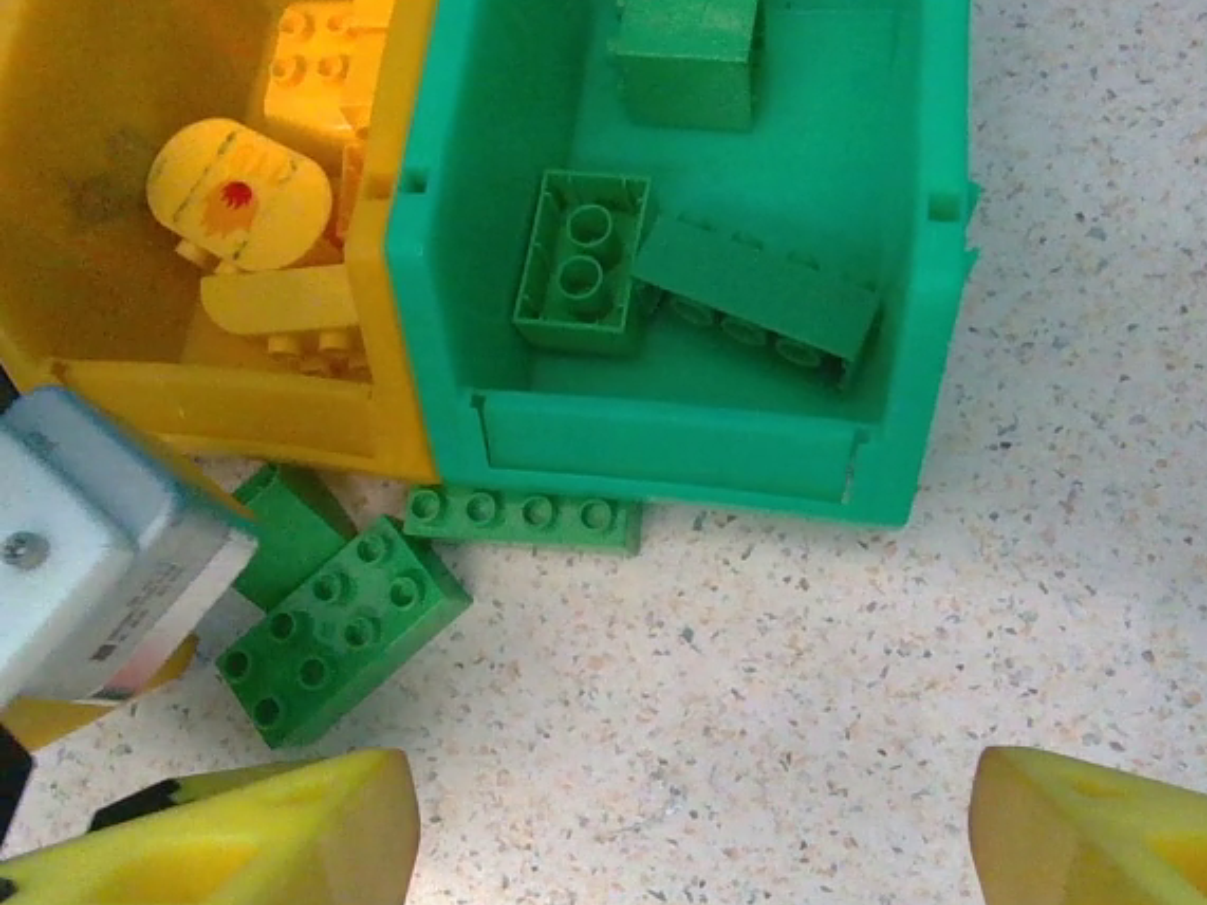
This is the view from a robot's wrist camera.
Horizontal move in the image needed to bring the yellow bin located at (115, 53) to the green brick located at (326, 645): right.
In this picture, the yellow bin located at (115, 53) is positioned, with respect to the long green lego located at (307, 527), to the left.
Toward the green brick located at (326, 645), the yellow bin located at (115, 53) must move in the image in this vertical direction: down.
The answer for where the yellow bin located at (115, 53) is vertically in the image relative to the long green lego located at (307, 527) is up.
